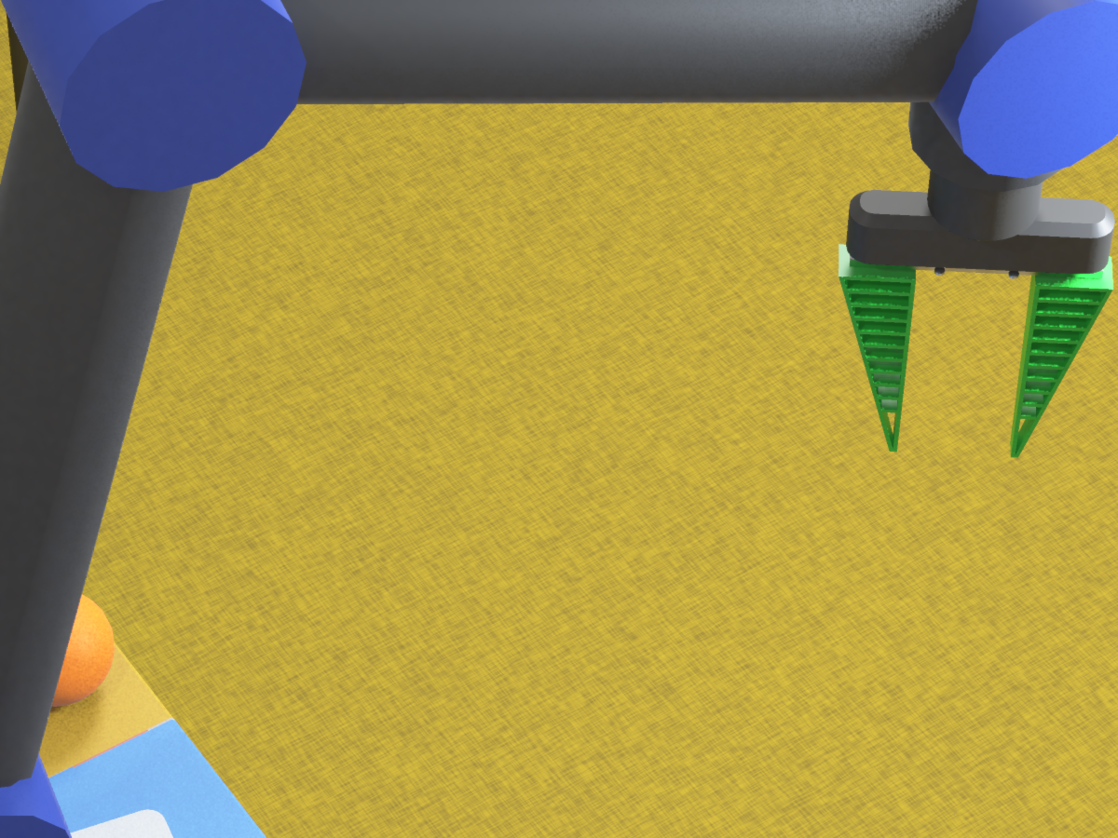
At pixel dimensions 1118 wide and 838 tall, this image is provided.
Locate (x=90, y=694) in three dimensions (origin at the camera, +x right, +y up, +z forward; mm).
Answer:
(-247, -145, 2037)

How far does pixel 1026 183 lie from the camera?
1.702m

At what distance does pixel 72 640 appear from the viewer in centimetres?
200.8

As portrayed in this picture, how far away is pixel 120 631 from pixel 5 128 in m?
0.621

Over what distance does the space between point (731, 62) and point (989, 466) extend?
5.802ft

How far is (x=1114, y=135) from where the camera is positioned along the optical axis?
1.678 metres

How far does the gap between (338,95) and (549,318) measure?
1911mm

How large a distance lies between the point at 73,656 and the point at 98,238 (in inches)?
21.33

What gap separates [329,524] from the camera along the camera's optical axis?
324.2 centimetres

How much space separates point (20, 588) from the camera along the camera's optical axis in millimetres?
1631

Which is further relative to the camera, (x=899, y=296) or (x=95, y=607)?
(x=95, y=607)

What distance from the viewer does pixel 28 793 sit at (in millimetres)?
1727

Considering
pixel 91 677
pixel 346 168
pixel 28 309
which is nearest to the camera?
pixel 28 309

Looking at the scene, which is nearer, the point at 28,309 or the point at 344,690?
the point at 28,309

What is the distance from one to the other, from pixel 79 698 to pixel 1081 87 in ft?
2.209

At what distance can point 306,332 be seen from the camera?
3.396 m

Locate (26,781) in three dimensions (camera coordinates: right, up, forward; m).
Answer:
(-0.239, -0.163, 1.734)

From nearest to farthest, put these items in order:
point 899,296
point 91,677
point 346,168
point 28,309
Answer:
point 28,309 < point 899,296 < point 91,677 < point 346,168

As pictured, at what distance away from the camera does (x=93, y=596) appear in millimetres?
3181

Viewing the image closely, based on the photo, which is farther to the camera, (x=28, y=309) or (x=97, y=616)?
(x=97, y=616)

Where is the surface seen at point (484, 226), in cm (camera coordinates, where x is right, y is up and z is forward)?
(-6.8, 17.4, 349.3)

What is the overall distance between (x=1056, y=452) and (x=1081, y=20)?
68.08 inches

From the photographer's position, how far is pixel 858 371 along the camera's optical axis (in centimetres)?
338.2
